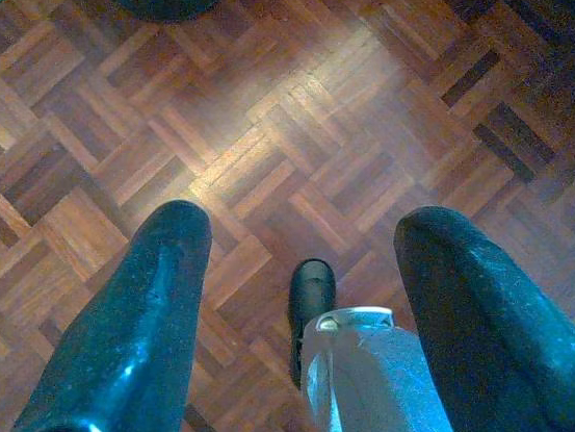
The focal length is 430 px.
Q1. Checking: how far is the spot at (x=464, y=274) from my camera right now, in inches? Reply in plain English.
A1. The range from the camera to the spot at (x=464, y=274) is 2.9 inches.

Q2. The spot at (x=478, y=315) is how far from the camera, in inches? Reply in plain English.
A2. The camera is separated from the spot at (x=478, y=315) by 2.7 inches.

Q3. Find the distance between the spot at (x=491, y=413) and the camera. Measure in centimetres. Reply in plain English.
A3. In this image, the depth of the spot at (x=491, y=413) is roughly 6.5 centimetres.

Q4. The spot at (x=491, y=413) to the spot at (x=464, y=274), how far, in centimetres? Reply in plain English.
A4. A straight line from the spot at (x=491, y=413) to the spot at (x=464, y=274) would be 2.1 centimetres long.

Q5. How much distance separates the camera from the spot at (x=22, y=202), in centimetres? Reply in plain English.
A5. Seen from the camera, the spot at (x=22, y=202) lies at a depth of 65.8 centimetres.

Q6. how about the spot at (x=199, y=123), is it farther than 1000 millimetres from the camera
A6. No

